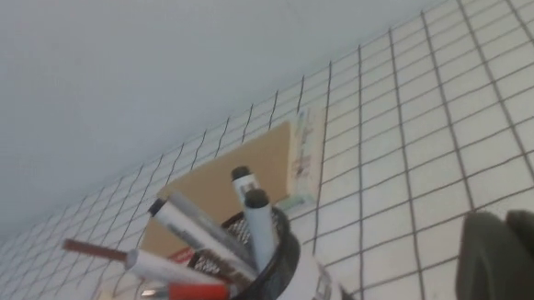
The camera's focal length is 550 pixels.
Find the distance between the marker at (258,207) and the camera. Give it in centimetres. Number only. 32.4
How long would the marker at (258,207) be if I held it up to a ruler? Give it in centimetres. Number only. 5.0
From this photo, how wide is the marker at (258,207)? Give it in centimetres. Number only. 1.5
